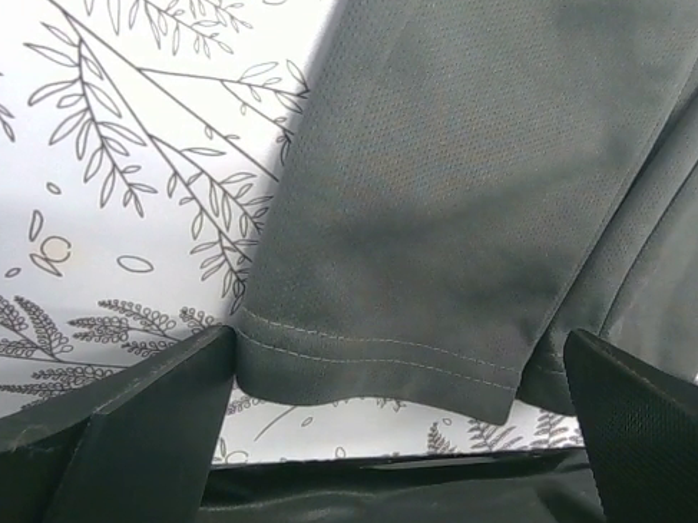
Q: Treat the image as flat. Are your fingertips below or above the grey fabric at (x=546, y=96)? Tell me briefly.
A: In the image, the fingertips are below the grey fabric at (x=546, y=96).
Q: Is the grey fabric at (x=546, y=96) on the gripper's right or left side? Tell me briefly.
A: Right!
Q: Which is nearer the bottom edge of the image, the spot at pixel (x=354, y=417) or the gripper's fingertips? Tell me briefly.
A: The spot at pixel (x=354, y=417) is nearer the bottom of the image than the gripper's fingertips.
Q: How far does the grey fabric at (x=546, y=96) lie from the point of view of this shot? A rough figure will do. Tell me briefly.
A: I'd estimate 17 cm.
